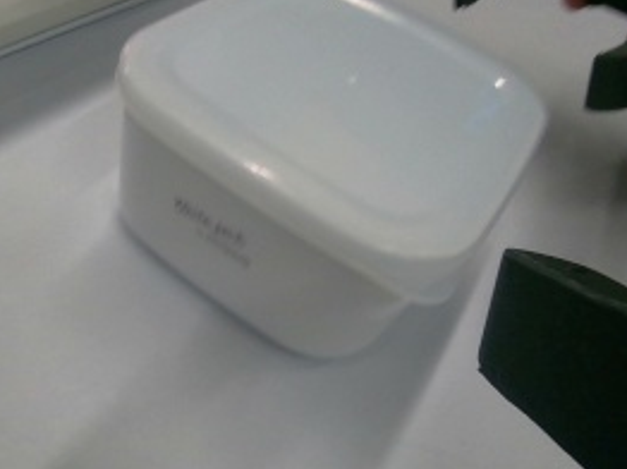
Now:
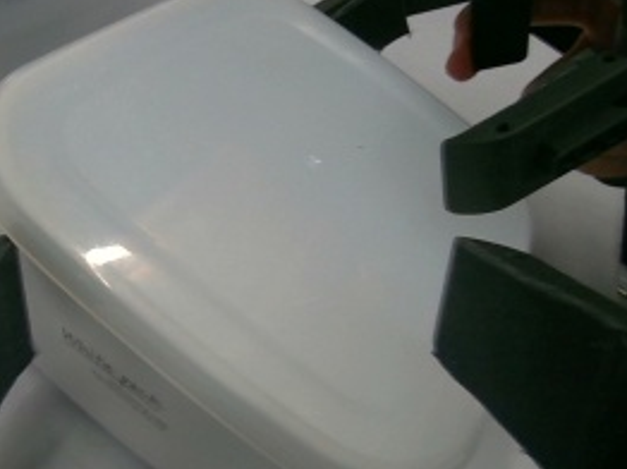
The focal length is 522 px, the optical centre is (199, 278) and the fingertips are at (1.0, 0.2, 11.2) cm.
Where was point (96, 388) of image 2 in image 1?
[196, 246]
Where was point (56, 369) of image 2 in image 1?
[164, 242]
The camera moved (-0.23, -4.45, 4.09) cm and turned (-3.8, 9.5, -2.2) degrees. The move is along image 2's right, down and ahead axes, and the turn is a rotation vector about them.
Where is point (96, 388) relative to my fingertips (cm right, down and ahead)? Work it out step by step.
Match in image 1: (196, 246)
Lens distortion: small
With the camera's turn undone = (196, 246) rotated by (3.8, -9.5, 2.2) degrees = (110, 208)
Disparity in y = 208 - 388 = -180 px
Pixels from centre = 208 - 278 = -70 px
Depth = (focal length * move down - pixels from centre * move ahead) / disparity = (522 * (-4.45) - (-70) * 4.09) / (-180) = (-2322.9 - (-286.3)) / (-180) = -2036.6 / (-180) = 11.3 cm
Right of the camera = (x - centre x) * depth / focal length = (96 - 199) * 11.3 / 522 = -2.2 cm
Down from the camera = (y - centre y) * depth / focal length = (388 - 278) * 11.3 / 522 = 2.4 cm
Offset = (right, down, depth) - fingertips = (-2.2, 2.4, 11.3) - (1.0, 0.2, 11.2) = (-3.2, 2.2, 0.1) cm
Would closing now pinch that exact spot? no
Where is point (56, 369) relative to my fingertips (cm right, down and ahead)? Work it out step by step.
Match in image 1: (164, 242)
Lens distortion: small
With the camera's turn undone = (164, 242) rotated by (3.8, -9.5, 2.2) degrees = (77, 203)
Disparity in y = 203 - 369 = -166 px
Pixels from centre = 203 - 278 = -75 px
Depth = (focal length * move down - pixels from centre * move ahead) / disparity = (522 * (-4.45) - (-75) * 4.09) / (-166) = (-2322.9 - (-306.75)) / (-166) = -2016.15 / (-166) = 12.1 cm
Right of the camera = (x - centre x) * depth / focal length = (56 - 199) * 12.1 / 522 = -3.3 cm
Down from the camera = (y - centre y) * depth / focal length = (369 - 278) * 12.1 / 522 = 2.1 cm
Offset = (right, down, depth) - fingertips = (-3.3, 2.1, 12.1) - (1.0, 0.2, 11.2) = (-4.3, 1.9, 0.9) cm
Would closing now pinch that exact spot? no
